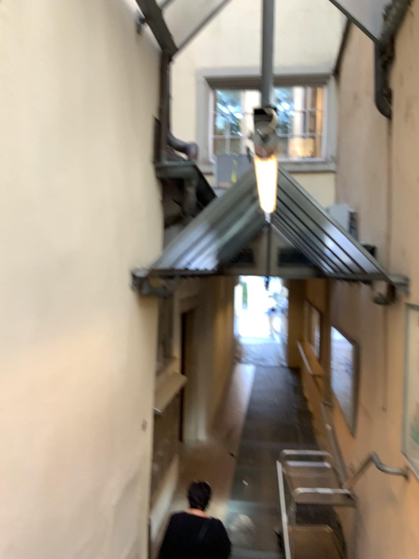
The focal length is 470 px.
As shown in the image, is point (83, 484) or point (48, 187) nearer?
point (48, 187)

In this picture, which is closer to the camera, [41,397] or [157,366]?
[41,397]

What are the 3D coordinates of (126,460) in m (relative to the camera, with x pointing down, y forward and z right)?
(1.30, 3.33, -0.59)

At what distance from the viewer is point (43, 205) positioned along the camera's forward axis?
2021 mm

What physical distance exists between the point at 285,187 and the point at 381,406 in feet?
5.57

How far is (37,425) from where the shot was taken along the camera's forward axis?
2051mm

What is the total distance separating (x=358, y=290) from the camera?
4195mm

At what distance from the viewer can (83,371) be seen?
2506mm

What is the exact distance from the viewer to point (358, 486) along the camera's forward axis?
4012 millimetres

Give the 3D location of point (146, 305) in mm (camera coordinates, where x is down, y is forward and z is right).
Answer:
(221, 3729, -510)

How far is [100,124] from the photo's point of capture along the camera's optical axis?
8.57 ft

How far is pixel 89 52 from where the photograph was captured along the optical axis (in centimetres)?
243

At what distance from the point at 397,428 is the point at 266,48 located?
2518mm

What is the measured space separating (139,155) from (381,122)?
72.5 inches

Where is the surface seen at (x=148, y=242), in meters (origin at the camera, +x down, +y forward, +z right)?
(-0.27, 3.56, -0.47)

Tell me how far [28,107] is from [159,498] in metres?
3.69

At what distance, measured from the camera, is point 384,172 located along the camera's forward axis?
11.5 feet

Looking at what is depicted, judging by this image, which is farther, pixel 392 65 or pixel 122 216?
pixel 392 65

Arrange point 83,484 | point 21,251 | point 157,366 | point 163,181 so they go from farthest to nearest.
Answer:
point 157,366, point 163,181, point 83,484, point 21,251

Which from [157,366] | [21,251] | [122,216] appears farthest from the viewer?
[157,366]

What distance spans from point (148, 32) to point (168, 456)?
397 cm

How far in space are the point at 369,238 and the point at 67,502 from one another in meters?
2.95

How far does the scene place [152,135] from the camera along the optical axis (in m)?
3.64
